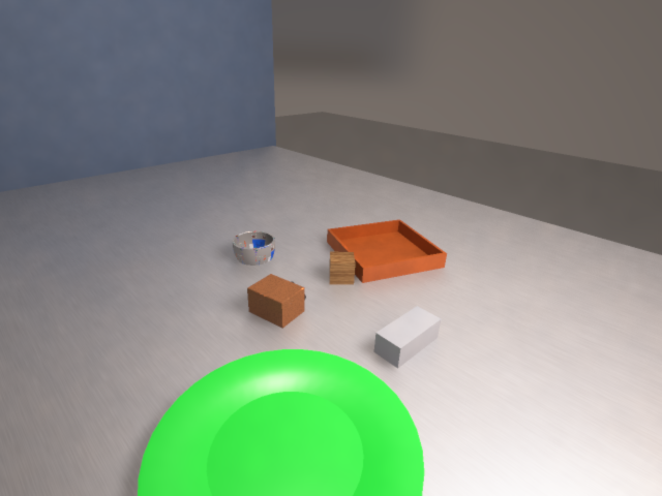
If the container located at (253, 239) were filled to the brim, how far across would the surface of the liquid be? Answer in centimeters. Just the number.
6.5
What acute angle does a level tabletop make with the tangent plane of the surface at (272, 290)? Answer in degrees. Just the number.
0
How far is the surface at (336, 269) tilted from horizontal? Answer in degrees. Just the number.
89
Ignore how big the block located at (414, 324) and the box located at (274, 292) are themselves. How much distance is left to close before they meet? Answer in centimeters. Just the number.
11.8
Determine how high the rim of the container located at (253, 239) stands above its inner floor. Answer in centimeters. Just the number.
3.0
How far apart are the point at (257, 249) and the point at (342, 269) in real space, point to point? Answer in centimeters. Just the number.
14.8
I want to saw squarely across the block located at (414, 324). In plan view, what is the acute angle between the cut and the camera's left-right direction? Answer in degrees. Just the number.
46
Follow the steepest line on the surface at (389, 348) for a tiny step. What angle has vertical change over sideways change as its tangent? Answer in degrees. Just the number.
89
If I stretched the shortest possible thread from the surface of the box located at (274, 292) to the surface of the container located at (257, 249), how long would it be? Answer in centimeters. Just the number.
9.5
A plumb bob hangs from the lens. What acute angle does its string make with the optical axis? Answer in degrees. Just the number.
63
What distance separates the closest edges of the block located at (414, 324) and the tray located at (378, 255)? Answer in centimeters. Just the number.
11.7
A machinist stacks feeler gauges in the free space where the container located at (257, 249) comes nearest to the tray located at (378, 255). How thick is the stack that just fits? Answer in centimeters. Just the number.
10.5
